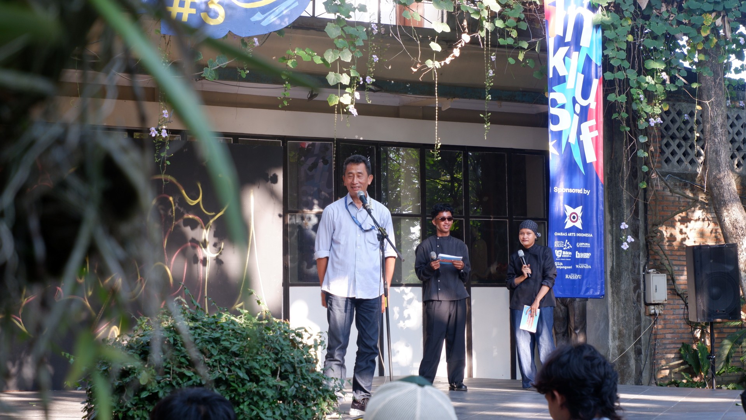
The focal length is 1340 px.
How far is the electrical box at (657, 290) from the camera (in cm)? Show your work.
Endpoints: (655, 272), (655, 304)
Real size ≈ 37.9 cm
Size in the image = 304 - 272 = 32 px
Depth = focal length * real size / size in the image = 1340 * 37.9 / 32 = 1587.1 cm
